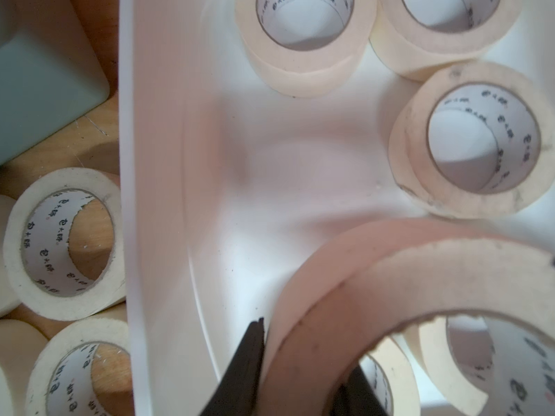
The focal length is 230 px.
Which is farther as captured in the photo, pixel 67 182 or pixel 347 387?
pixel 67 182

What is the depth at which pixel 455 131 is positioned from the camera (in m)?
0.133

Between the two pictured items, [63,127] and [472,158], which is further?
[63,127]

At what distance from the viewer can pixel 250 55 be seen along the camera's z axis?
131 millimetres

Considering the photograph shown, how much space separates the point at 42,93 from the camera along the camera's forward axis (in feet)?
0.479

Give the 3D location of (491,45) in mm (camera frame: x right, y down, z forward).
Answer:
(110, -78, 110)

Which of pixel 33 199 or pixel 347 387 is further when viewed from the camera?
pixel 33 199

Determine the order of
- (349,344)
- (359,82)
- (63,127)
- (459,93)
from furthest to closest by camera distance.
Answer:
1. (63,127)
2. (359,82)
3. (459,93)
4. (349,344)

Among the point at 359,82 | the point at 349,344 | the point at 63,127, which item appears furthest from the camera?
the point at 63,127

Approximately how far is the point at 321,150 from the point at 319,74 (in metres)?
0.042

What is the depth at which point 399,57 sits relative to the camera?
0.125 m

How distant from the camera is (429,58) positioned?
4.57 inches

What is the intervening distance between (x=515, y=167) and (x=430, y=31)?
81 millimetres

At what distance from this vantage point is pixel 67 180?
0.149 meters

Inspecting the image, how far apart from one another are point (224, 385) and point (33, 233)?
164 mm

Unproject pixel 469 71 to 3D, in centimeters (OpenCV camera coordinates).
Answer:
(9.7, -6.5, 11.0)

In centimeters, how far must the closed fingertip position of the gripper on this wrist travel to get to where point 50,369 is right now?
15.0

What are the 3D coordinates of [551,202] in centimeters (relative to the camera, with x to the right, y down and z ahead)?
(15.3, -0.2, 12.0)

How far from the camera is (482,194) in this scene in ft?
0.380

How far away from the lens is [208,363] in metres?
0.122

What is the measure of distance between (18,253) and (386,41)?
0.240 metres

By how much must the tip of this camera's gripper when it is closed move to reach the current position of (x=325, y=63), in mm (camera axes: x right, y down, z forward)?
(20, -122, 28)

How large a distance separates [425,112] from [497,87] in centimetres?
3.6

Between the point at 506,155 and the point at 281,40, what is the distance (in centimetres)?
14.4

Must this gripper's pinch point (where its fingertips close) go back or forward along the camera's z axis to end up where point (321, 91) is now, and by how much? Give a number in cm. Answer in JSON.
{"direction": "forward", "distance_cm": 4.6}

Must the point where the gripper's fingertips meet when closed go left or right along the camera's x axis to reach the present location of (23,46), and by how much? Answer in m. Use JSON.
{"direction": "left", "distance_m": 0.130}

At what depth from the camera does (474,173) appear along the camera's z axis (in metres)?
0.131
